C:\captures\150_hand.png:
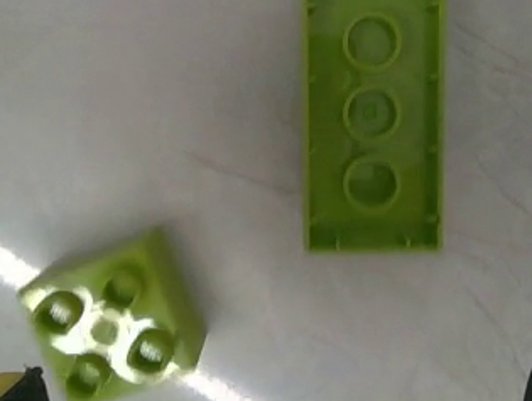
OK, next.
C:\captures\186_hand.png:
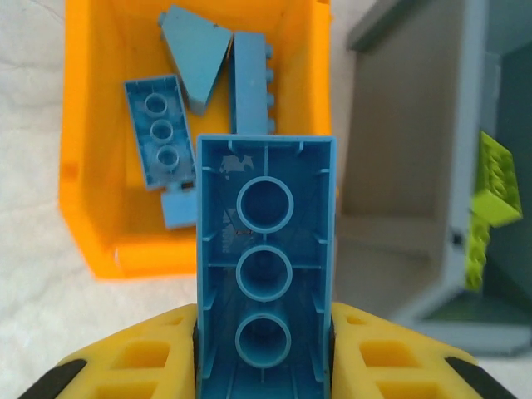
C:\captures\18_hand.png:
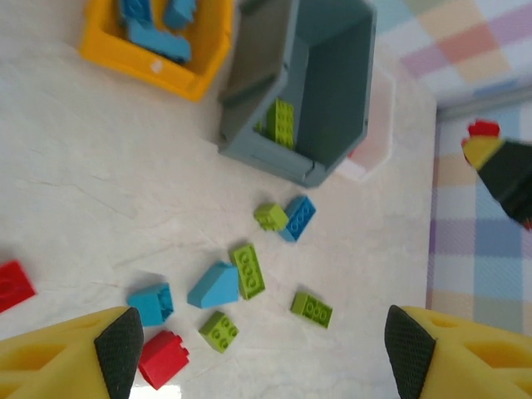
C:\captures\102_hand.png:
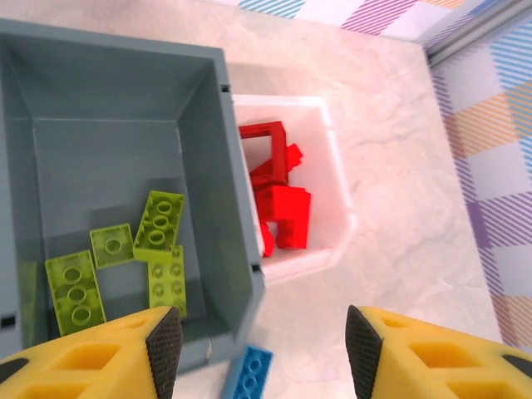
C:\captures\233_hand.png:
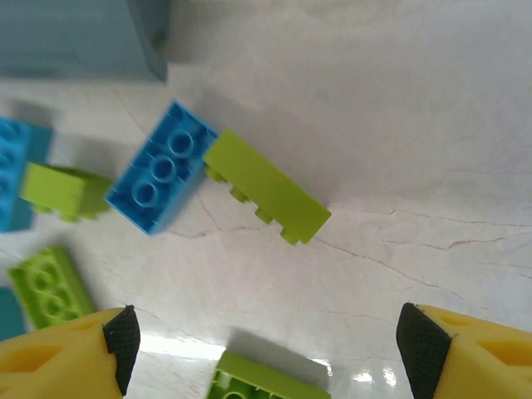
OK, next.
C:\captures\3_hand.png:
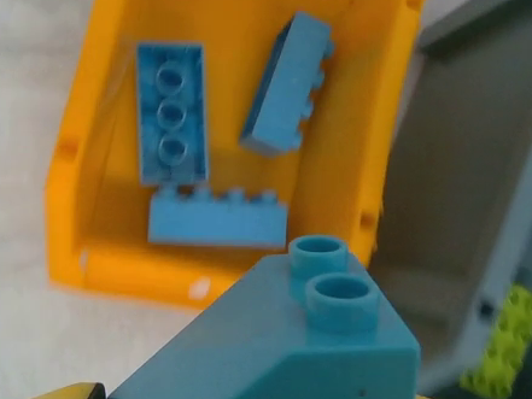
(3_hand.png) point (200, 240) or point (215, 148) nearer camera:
point (200, 240)
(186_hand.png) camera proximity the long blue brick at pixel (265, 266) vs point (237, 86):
long blue brick at pixel (265, 266)
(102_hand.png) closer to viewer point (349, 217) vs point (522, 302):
point (349, 217)
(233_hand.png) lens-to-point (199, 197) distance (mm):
187
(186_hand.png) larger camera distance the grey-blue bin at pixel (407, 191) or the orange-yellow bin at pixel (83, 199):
grey-blue bin
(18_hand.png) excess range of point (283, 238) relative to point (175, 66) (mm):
139
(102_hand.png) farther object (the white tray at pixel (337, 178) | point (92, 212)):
white tray at pixel (337, 178)
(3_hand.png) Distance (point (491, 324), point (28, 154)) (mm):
208
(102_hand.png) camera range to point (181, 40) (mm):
371
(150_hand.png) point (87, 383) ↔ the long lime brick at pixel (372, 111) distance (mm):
90
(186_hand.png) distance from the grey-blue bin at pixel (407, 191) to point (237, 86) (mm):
112
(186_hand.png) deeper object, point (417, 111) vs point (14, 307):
point (14, 307)
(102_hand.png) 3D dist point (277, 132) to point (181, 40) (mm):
162
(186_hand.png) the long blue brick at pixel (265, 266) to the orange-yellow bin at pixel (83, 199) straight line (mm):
92
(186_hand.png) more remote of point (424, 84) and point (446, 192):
point (424, 84)
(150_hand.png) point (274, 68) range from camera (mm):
158
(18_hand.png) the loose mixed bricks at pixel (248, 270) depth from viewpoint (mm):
408
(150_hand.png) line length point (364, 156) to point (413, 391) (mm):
64
